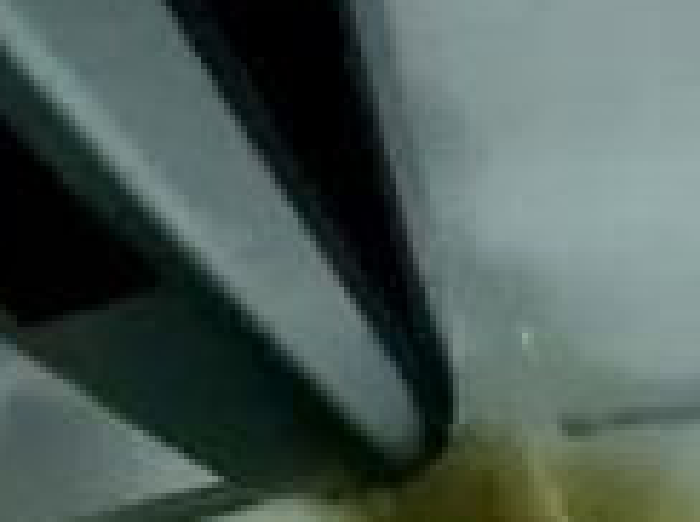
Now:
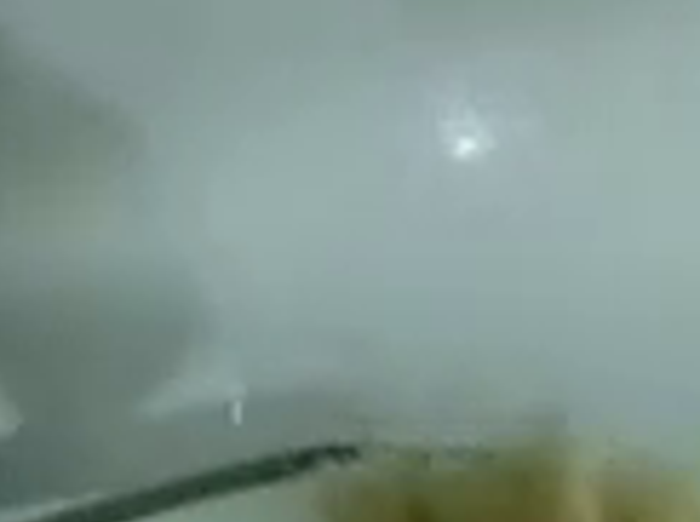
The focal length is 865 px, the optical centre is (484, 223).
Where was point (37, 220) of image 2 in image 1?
[469, 201]
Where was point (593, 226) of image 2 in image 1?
out of view
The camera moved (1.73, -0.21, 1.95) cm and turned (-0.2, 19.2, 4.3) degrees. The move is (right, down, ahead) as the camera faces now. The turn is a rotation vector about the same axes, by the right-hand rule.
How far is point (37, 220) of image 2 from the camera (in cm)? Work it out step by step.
Same point in image 1: (469, 201)
Lens distortion: too large to triangulate
Depth ≈ 13.6 cm
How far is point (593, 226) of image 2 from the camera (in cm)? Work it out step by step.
Same point in image 1: out of view, so can't triangulate
Depth ≈ 15.3 cm
